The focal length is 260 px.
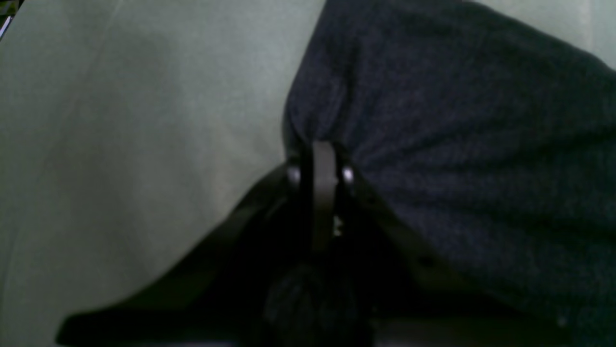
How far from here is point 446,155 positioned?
0.370 feet

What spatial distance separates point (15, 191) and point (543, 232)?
0.812 ft

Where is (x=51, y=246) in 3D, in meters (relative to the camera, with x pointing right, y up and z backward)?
(-0.124, -0.034, -0.122)

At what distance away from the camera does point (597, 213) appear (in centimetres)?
10.4

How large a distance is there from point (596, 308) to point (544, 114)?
0.082 meters

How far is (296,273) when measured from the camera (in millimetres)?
107

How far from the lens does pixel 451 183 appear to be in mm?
110

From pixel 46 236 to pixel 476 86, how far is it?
8.64 inches

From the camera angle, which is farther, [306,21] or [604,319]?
[306,21]

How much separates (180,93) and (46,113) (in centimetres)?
7.4

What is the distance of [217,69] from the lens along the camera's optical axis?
0.134 m

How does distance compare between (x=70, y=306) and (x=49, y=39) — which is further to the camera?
(x=49, y=39)

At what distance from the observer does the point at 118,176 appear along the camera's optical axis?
12.6 centimetres

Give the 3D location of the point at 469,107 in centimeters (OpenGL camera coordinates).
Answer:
(7.3, 3.2, -12.2)

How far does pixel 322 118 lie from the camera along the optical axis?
12.0 centimetres

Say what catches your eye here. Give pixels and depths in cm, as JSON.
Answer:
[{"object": "t-shirt", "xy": [457, 144], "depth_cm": 11.4}]

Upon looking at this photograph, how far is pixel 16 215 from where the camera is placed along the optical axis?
0.126m
